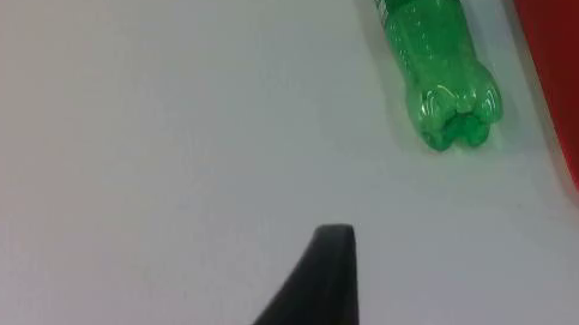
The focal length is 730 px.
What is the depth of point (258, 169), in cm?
48.9
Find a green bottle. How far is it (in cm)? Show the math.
Position in the image: (454, 98)
Edge pixels: (389, 41), (462, 10)
Size in the image = sqrt((462 - 389)**2 + (41 - 10)**2) = 79 px
Actual size ~ 5.6 cm
Depth = focal length * actual size / size in the image = 730 * 5.6 / 79 = 51.7 cm
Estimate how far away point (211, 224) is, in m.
0.462
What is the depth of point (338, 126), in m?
0.511
